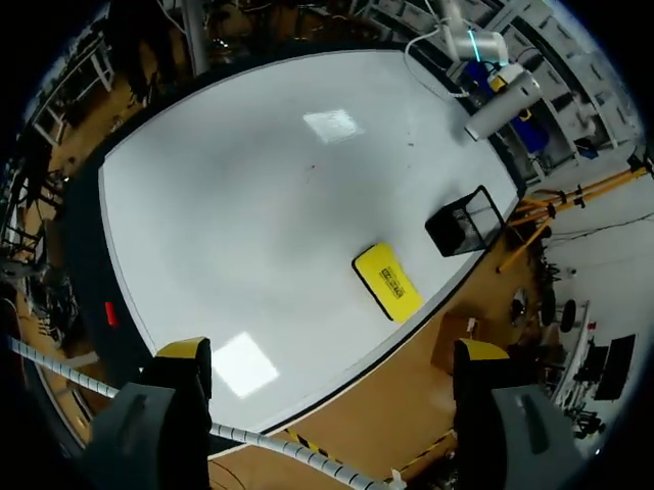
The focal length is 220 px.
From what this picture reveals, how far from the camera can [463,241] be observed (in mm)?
278

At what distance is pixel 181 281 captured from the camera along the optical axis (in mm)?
241

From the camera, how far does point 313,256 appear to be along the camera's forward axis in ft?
0.939

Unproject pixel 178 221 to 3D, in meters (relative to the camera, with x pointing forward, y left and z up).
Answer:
(0.251, 0.223, 0.042)

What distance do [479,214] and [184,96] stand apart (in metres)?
0.597

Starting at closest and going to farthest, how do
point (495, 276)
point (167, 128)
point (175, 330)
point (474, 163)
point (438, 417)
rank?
point (175, 330) → point (167, 128) → point (474, 163) → point (438, 417) → point (495, 276)

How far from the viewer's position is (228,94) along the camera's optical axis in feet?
0.967

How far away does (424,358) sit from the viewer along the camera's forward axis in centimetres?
111.9

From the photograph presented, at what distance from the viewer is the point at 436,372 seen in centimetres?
112.4

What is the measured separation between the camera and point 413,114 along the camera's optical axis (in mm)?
376

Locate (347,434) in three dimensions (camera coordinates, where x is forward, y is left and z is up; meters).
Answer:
(0.945, -0.092, -1.116)

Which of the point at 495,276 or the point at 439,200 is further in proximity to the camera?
the point at 495,276

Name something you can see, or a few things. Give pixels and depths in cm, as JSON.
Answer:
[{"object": "eraser", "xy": [388, 279], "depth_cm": 27.7}]

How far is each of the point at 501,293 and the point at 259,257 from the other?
185.8 centimetres

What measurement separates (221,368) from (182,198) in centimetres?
24.9

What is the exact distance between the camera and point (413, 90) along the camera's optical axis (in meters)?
0.397

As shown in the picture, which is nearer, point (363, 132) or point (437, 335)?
point (363, 132)

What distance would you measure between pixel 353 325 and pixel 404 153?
0.997ft
